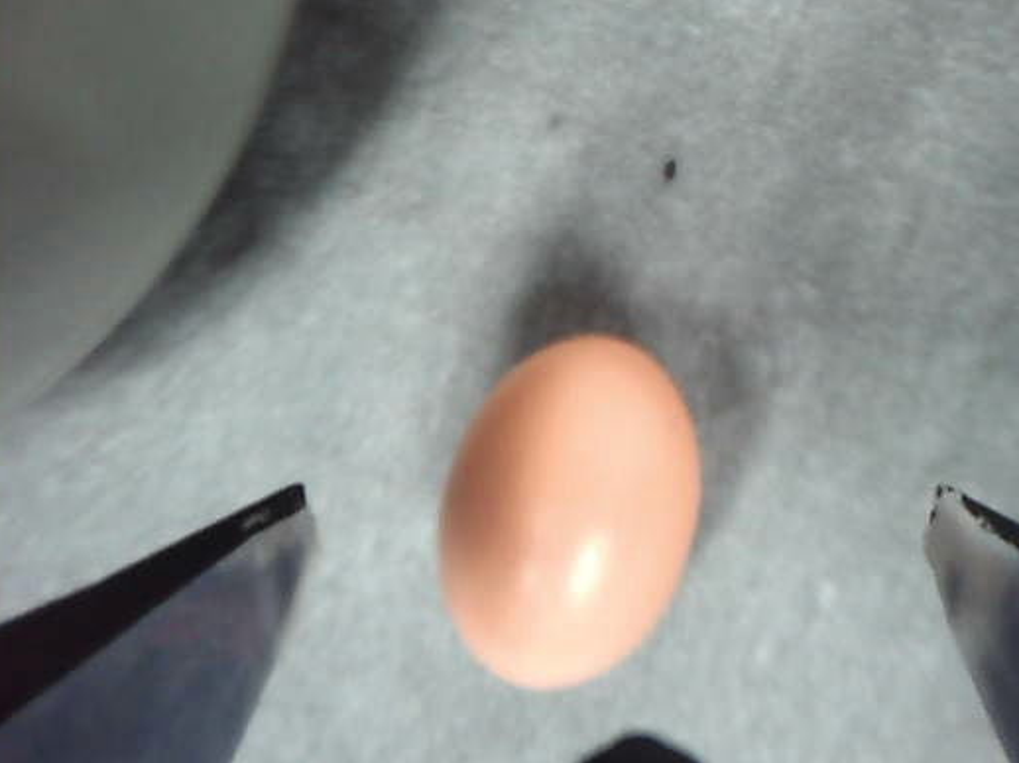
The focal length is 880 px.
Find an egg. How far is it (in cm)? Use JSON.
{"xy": [573, 506], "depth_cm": 13.9}
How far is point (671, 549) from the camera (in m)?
0.145
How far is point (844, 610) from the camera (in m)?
0.171
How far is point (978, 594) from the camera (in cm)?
11.7
